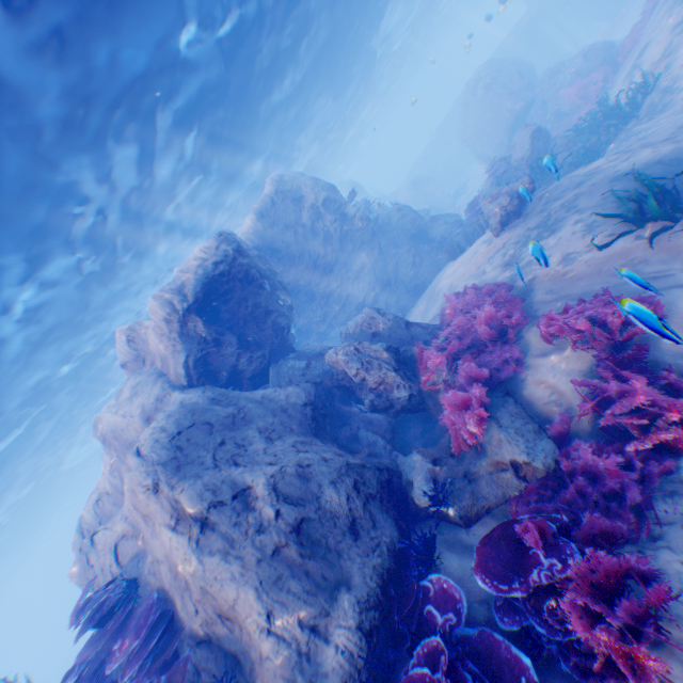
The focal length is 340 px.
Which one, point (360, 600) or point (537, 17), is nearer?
point (360, 600)

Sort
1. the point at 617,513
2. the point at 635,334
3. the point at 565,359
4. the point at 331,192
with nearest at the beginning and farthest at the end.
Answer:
the point at 617,513 → the point at 635,334 → the point at 565,359 → the point at 331,192

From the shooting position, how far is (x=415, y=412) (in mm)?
7703

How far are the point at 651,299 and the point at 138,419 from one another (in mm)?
10127

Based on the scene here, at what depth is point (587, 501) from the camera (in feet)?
13.2

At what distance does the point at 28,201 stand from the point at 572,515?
13.4 metres

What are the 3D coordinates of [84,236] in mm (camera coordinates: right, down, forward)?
(-8960, -3670, 11922)

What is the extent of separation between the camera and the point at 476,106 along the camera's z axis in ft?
79.0

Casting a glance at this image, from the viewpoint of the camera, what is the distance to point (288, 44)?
1460 cm

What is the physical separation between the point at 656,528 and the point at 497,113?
25.3 metres

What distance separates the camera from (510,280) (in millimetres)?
8273

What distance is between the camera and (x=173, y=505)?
5492 millimetres

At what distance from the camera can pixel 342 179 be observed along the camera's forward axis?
2320 inches

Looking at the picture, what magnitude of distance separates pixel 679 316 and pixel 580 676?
4499 mm

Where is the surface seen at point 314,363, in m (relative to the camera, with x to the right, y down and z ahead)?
(-0.72, 0.58, 9.03)

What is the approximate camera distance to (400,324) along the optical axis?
9.55 m

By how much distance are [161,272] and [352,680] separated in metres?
20.7

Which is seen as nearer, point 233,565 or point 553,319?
point 233,565

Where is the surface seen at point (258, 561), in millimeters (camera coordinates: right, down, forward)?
(-1148, 3060, 4742)

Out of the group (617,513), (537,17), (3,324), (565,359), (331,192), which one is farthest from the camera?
(537,17)

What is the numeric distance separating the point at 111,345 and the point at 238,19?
1814cm

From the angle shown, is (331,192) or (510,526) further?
(331,192)

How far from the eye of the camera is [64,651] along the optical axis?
50094 mm
